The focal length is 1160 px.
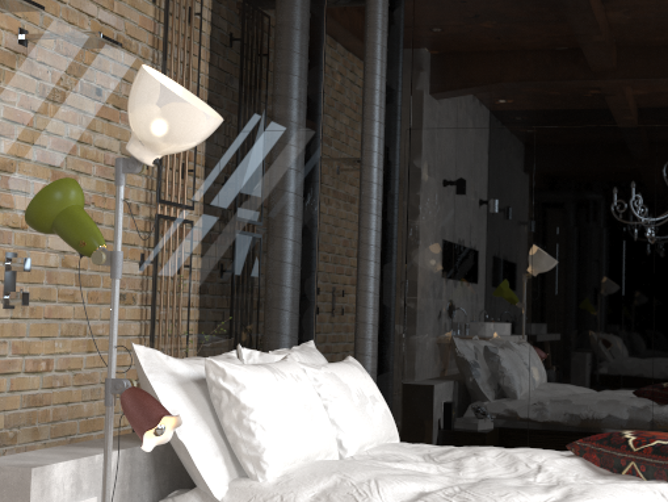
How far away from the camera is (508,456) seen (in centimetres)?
434

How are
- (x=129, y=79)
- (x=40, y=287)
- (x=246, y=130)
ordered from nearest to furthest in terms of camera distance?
(x=40, y=287)
(x=129, y=79)
(x=246, y=130)

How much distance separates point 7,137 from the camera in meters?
3.31

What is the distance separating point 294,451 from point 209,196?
1294 mm

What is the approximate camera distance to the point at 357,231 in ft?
22.1

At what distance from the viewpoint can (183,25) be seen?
4364 mm

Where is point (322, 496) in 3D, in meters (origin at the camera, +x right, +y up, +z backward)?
(-0.03, -0.73, -3.48)

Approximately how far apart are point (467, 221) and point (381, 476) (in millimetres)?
3074

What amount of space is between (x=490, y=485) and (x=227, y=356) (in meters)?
1.13

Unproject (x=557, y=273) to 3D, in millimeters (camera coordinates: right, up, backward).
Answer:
(1227, -126, -6366)

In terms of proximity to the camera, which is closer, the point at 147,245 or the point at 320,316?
the point at 147,245

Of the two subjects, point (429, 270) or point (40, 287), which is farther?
point (429, 270)

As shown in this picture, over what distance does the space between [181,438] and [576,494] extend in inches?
47.2

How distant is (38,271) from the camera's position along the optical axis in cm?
347

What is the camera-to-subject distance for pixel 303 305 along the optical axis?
5683 mm

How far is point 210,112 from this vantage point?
3.27 metres

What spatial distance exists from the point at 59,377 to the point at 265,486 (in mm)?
714

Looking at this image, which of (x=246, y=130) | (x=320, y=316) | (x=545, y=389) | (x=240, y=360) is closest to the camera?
(x=240, y=360)

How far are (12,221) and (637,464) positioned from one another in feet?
7.44

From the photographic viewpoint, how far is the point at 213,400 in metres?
3.65

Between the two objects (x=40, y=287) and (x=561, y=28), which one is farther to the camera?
(x=561, y=28)

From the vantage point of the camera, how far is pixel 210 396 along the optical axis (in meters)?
3.66

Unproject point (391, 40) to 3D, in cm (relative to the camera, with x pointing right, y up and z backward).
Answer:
(34, 122, -674)
